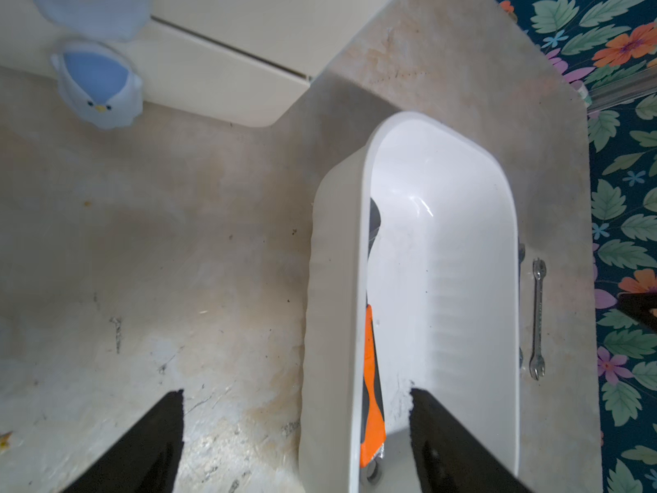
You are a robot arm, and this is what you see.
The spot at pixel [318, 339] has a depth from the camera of sixteen centimetres.
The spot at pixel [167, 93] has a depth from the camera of thirteen centimetres.
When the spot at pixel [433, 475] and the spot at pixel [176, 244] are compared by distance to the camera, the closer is the spot at pixel [433, 475].
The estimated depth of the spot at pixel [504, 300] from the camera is twenty-one centimetres.
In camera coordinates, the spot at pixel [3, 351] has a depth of ten centimetres.
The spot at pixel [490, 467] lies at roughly seven centimetres from the camera.
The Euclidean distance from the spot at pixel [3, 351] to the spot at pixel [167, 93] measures thirteen centimetres.
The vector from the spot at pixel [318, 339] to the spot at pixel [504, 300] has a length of fourteen centimetres.
